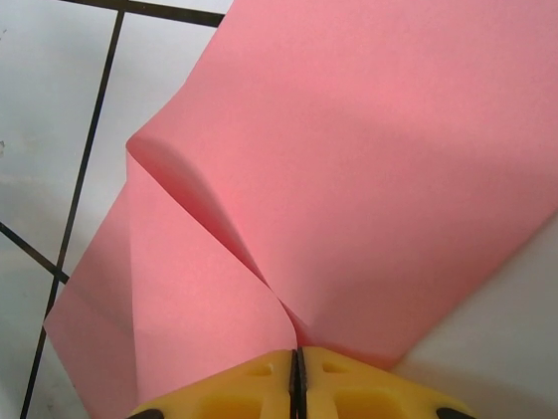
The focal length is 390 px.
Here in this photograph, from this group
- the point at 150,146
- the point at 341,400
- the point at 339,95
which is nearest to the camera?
the point at 341,400

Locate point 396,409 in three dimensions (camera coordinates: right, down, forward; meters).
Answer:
(0.020, 0.034, 0.064)

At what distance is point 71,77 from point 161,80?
0.050m

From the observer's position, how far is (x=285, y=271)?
3.81 inches

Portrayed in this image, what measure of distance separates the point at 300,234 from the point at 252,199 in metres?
0.017

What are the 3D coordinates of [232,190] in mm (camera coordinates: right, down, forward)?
(-13, -5, 107)

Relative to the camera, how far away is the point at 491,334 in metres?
0.073

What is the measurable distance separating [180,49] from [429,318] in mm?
102

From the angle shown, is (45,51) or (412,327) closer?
(412,327)

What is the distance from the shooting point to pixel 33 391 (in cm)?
15.7

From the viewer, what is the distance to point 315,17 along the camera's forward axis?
97mm

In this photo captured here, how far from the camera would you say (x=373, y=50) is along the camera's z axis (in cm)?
8.9

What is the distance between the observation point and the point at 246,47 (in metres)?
0.108

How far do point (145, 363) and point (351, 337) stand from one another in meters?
0.070

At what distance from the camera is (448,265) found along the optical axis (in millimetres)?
78

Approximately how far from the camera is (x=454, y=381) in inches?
3.01

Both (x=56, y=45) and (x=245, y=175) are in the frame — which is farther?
(x=56, y=45)

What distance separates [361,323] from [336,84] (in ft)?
0.183

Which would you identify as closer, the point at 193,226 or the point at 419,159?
the point at 419,159

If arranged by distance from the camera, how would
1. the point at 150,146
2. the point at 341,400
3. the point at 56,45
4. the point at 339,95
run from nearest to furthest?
the point at 341,400, the point at 339,95, the point at 150,146, the point at 56,45

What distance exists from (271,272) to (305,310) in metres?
0.013

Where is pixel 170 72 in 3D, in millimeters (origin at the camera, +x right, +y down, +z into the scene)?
(-33, -42, 123)

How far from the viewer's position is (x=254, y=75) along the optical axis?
0.349 ft
